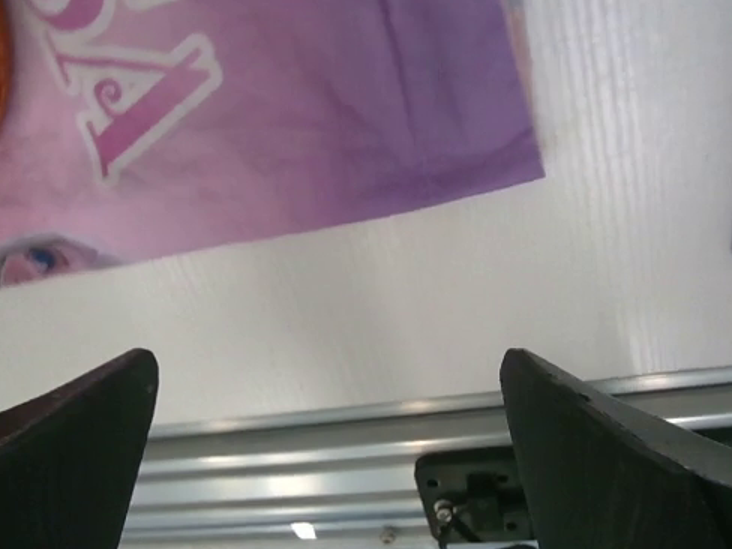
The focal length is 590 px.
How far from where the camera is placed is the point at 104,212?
0.938 ft

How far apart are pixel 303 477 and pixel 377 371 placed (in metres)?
0.102

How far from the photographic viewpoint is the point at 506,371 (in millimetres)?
150

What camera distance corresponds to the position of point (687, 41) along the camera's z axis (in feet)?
0.742

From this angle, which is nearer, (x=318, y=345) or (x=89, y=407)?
(x=89, y=407)

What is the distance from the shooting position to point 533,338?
300 mm

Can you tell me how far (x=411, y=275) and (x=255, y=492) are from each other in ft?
0.648

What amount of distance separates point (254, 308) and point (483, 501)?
0.179m

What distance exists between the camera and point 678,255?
269 millimetres

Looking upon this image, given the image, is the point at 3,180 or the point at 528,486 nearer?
the point at 528,486

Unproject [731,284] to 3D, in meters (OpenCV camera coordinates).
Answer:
(0.166, 0.005, 0.272)

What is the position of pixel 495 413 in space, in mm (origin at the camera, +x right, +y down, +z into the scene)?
(73, 78, 332)

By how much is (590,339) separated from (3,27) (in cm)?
30.4

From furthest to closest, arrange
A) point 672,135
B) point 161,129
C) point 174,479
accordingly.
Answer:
point 174,479 → point 161,129 → point 672,135

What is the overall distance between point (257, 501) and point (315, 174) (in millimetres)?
239

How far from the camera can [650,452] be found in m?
0.085

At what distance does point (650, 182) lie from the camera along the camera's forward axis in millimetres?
254

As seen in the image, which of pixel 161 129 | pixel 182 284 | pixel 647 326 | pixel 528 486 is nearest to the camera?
pixel 528 486

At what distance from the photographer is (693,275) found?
0.273 m

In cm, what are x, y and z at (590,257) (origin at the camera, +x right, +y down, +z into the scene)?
(10.3, -0.8, 27.4)

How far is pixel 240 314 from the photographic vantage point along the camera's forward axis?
314 mm

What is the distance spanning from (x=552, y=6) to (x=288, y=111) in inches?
4.43

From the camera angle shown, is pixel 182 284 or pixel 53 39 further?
pixel 182 284
